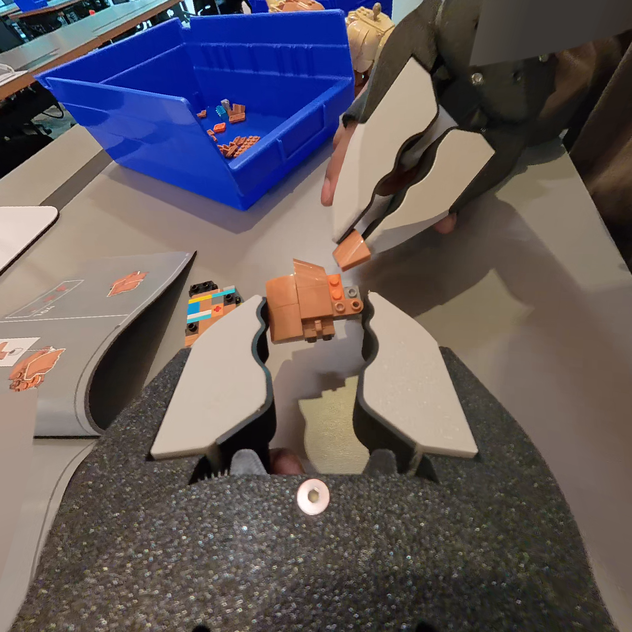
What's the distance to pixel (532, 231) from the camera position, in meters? 0.21 m
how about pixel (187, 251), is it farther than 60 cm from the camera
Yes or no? no
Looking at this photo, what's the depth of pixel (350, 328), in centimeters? 19 cm
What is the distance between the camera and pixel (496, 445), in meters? 0.06 m
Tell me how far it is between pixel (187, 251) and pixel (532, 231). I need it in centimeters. 30 cm
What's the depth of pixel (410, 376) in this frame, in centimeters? 8 cm
